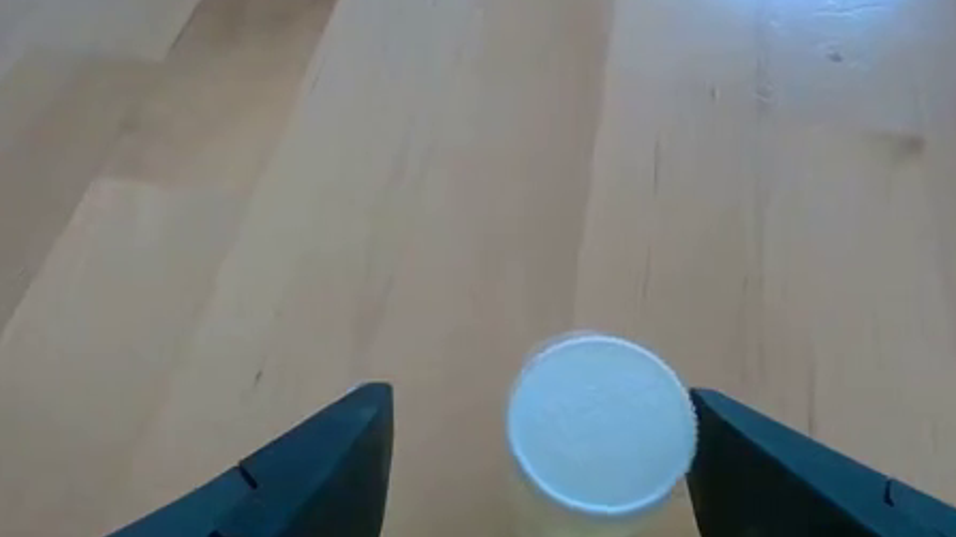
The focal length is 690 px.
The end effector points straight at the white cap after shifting 0.008 m to the right and 0.008 m up.
